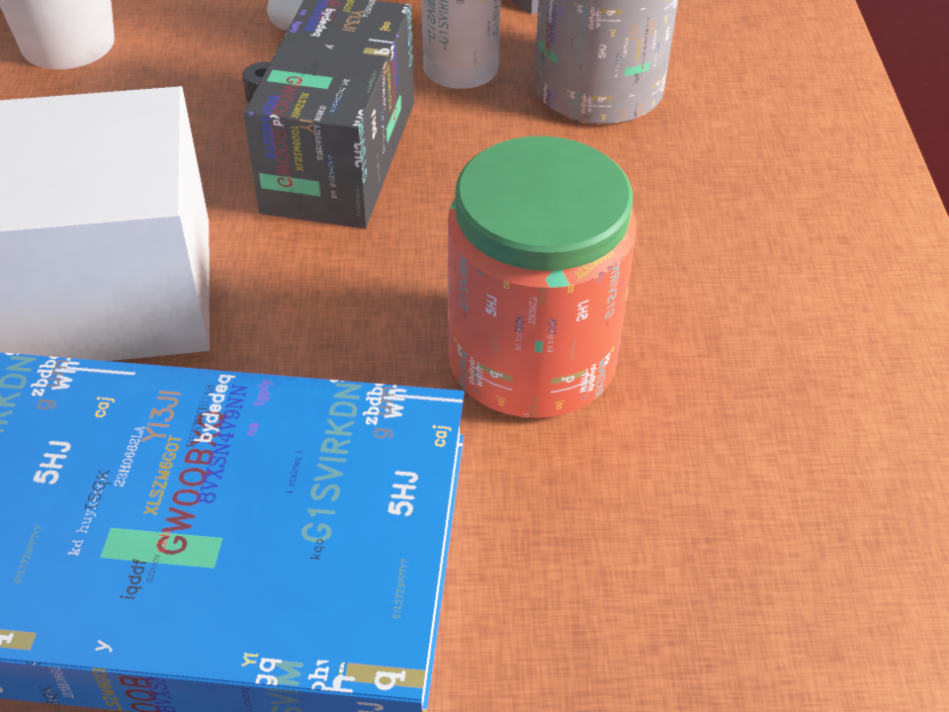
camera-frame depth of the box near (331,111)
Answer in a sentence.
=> It's 67.1 cm away.
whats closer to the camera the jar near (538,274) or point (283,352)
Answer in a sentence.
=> The closer one is the jar near (538,274).
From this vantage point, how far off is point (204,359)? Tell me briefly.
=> About 64.8 cm.
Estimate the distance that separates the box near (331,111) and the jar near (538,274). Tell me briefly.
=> Straight line: 19.0 cm.
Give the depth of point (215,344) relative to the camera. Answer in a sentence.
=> The depth is 65.5 cm.
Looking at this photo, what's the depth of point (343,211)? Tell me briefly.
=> Estimated at 71.0 cm.
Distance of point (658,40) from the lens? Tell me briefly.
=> Maybe 74.7 cm.
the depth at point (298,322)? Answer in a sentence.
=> It's 66.6 cm away.
